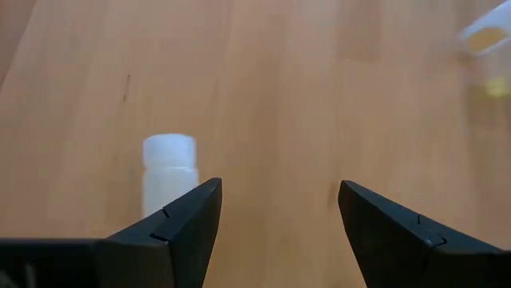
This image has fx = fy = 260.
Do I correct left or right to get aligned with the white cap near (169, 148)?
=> That's left.
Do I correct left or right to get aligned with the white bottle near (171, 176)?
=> That's left.
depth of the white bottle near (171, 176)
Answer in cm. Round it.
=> About 16 cm.
